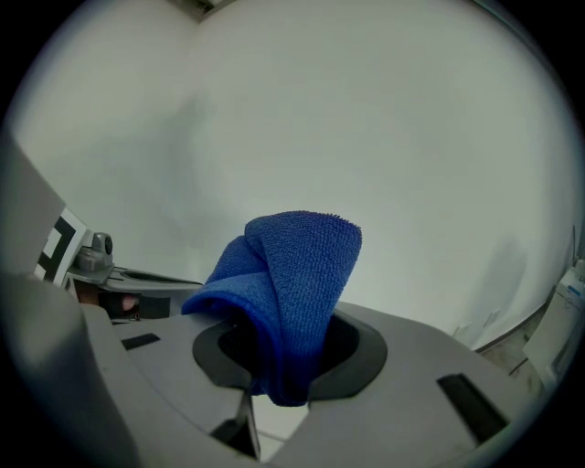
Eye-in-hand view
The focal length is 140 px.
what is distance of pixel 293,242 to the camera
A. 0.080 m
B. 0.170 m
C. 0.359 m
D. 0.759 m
A
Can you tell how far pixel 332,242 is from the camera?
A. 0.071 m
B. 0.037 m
A
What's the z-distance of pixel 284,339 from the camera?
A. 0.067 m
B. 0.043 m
A
